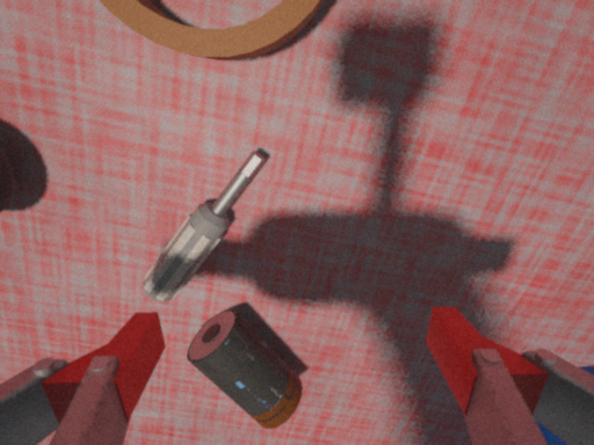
Question: Of the screwdriver at (196, 238) and point (146, 257), which sits deeper in the scene?
Answer: point (146, 257)

Question: So how far away from us is the battery at (246, 369) in this picture?
Answer: 0.161 m

Question: distance camera point (499, 289)
Answer: 0.179 m

Question: I'm trying to figure out how much farther back point (460, 268) is than point (352, 63). Any idea?
Answer: 0.041 m

Question: Give me the range from the camera to point (290, 436).
Answer: 0.229 m

